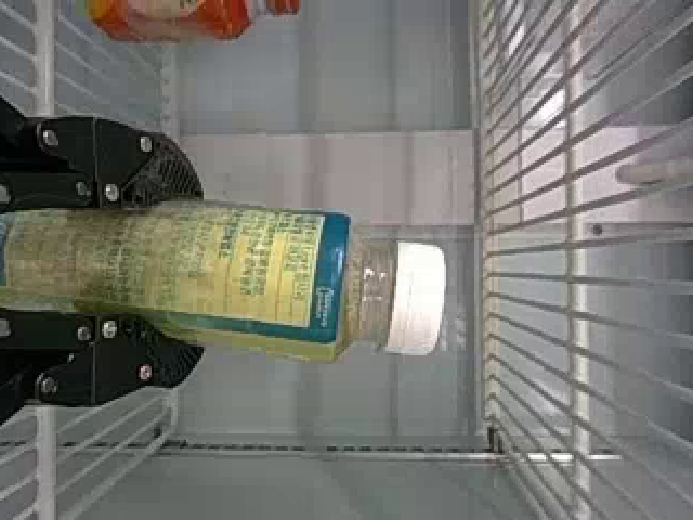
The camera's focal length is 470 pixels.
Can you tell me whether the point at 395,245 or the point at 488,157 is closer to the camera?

That's the point at 395,245.

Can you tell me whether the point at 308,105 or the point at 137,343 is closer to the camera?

That's the point at 137,343.

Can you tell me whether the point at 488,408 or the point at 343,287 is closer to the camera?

That's the point at 343,287.

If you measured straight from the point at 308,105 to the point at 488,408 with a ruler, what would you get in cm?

About 31.3 cm apart.

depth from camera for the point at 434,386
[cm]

The camera is 43.3 cm from the point at 434,386.

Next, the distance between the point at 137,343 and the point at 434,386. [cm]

Just about 33.4 cm.

